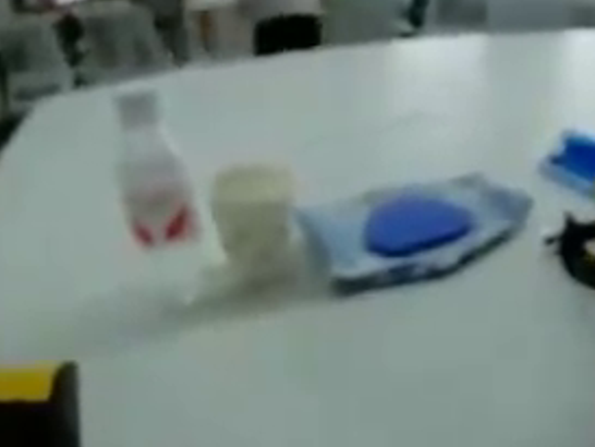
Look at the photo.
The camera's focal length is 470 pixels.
1. Roughly how long would you say the pale paper cup @ (x=258, y=219) is? Give it in centimetres. Tell me briefly.
About 9.7 centimeters.
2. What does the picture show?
A blurry view of a white table with a clear bottle, a pale cup, a blue-lidded soft pack and a few other items on it.
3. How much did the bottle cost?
I can't tell its price from the photo.
4. How far would I have to move to get from the pale paper cup @ (x=258, y=219) to the glossy blue pack @ (x=583, y=162) in a straight line? Give it in centimetres. Tell me briefly.
roughly 41.1 centimeters
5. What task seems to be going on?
Possibly picking up tabletop items
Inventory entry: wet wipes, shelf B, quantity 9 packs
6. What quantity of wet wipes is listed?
9 packs
7. Does a 3 centimeters opening suffice to grasp the pale paper cup @ (x=258, y=219) across its width? Return a boolean.
False
